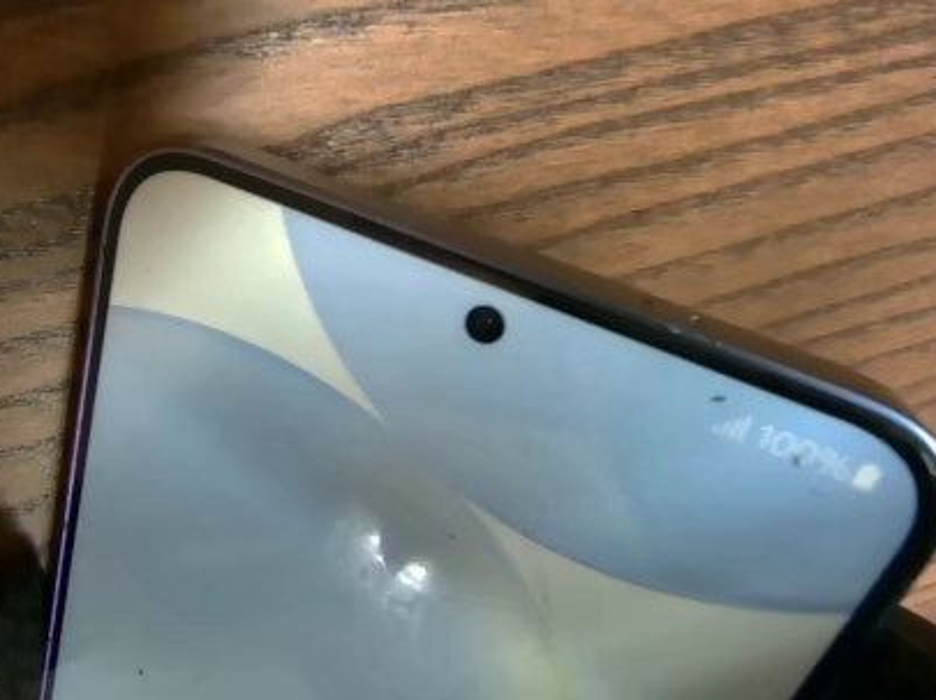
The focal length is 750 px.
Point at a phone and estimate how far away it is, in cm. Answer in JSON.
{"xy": [488, 516], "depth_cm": 8.1}
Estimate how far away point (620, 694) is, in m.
0.084
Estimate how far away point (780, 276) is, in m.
0.113
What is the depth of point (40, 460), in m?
0.088
